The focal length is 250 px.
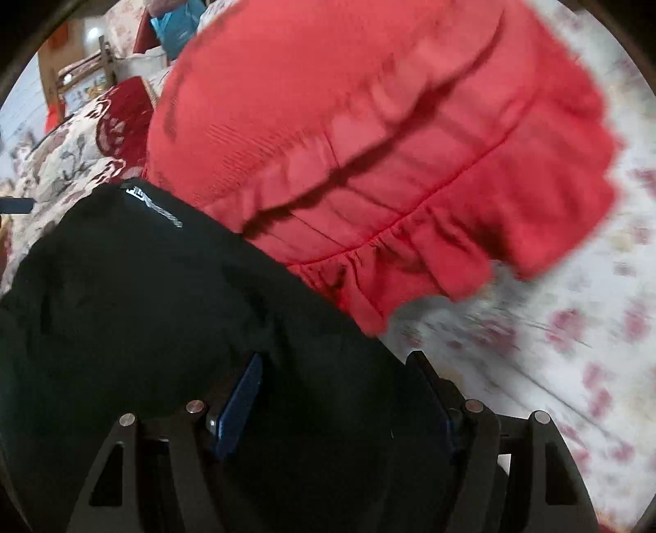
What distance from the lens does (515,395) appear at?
13.2cm

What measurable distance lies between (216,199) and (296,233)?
0.164 feet

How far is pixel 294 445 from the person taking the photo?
97 mm

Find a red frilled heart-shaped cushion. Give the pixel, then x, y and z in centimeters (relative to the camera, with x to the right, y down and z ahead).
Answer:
(349,143), at (0.6, -4.9, 7.3)

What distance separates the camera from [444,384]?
86 millimetres

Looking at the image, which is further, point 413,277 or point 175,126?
point 175,126

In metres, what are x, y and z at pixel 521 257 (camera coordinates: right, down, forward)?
(0.070, -0.012, 0.073)

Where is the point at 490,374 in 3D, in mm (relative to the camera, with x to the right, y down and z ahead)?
(112, 59, 144)

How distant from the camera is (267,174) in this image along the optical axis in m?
0.09

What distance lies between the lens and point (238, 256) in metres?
0.12

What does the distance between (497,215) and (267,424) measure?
0.413 ft

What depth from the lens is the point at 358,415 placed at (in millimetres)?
107

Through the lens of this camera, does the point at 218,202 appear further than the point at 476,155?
Yes

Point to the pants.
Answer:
(143,295)

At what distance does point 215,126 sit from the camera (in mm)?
99

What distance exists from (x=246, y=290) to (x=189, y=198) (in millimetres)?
70

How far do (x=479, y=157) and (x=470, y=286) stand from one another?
54 mm

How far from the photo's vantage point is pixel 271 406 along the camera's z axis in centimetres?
10.5

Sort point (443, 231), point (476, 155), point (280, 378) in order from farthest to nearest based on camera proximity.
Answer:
point (280, 378), point (443, 231), point (476, 155)
